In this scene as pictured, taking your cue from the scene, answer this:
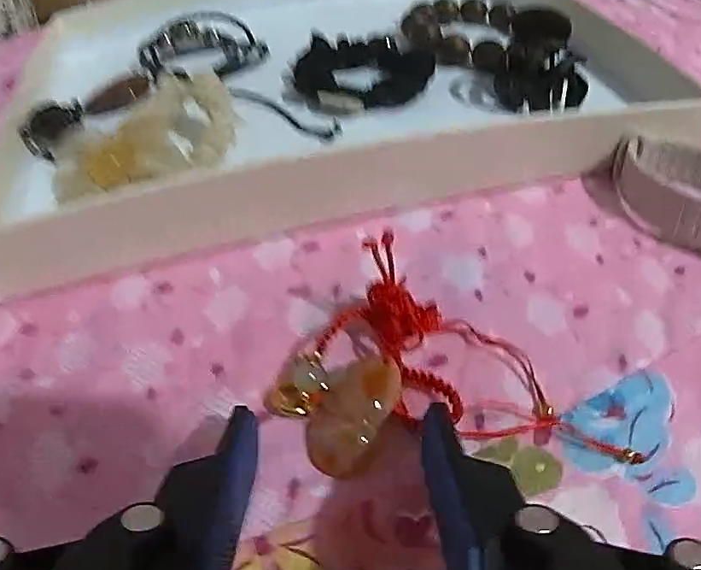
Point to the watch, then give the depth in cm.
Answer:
(695, 198), 16.6 cm

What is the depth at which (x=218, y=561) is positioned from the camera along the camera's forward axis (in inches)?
2.97

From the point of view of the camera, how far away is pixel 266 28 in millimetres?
313

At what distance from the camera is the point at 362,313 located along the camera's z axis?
156 mm

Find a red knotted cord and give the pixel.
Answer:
(400, 316)

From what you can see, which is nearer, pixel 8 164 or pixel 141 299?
pixel 141 299

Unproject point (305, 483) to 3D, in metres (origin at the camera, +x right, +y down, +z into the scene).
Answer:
(-0.011, 0.050, 0.126)

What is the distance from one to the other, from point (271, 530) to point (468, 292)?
0.094 metres

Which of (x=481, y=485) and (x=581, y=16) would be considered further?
(x=581, y=16)

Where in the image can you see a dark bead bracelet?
(473, 20)

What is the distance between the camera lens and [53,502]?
0.119 m

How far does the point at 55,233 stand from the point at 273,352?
82 mm

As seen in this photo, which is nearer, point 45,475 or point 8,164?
point 45,475

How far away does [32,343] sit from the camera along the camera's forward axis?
6.10 inches

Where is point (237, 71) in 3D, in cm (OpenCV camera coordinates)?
(-6.1, -11.7, 27.0)

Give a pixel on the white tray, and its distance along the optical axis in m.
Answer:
(337, 191), 0.179 m

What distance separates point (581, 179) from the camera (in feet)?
0.685

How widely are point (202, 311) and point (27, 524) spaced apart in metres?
0.086

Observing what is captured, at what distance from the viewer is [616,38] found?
0.257 meters

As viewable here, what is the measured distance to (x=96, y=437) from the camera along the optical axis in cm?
13.4

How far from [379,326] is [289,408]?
0.113 ft
